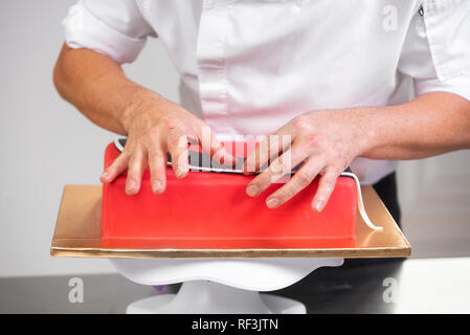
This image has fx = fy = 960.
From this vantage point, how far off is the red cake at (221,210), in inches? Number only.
42.4
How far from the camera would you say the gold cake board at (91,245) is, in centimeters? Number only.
105.5
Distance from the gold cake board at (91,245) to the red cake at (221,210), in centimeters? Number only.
15.0
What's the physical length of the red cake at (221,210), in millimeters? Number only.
284
